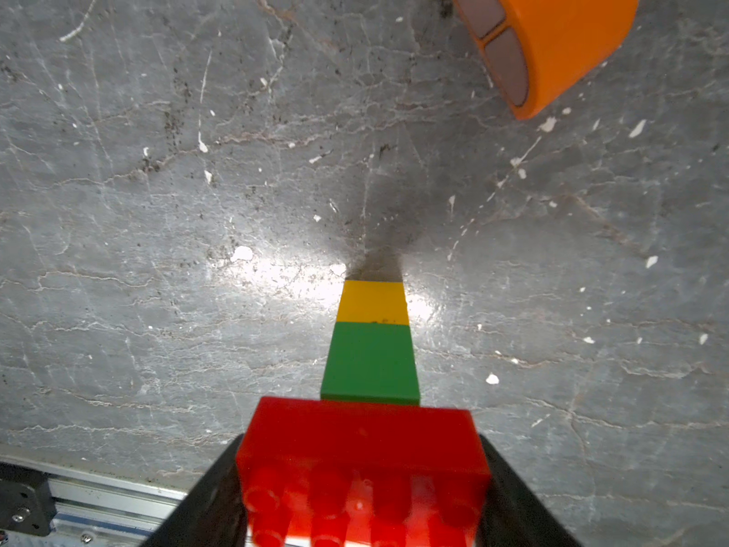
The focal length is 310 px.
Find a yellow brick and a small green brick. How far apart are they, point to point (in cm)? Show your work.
Yellow brick: at (372, 301), depth: about 14.6 cm
Small green brick: at (372, 363), depth: about 11.1 cm
Difference across the image: about 1.8 cm
Depth difference = 14.6 - 11.1 = 3.5 cm
Distance = sqrt(difference across the image^2 + depth difference^2) = sqrt(1.8^2 + 3.5^2) = 3.9 cm
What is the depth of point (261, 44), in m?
0.126
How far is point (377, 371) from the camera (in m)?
0.108
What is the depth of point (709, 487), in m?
0.211
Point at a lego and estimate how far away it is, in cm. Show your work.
Pixel: (372, 473)
Edges: (238, 472), (489, 472)
Span in the image = 489 - 238 = 251 px
Physical span: about 6.4 cm
Depth = focal length * physical span / span in the image = 310 * 6.4 / 251 = 7.9 cm
